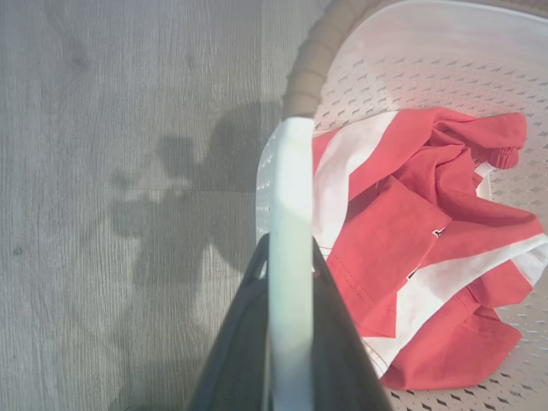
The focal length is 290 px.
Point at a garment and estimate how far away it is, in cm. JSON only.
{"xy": [420, 240], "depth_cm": 17.4}
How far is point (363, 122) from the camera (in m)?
0.200
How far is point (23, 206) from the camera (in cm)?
34.1
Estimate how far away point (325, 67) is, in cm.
8.8
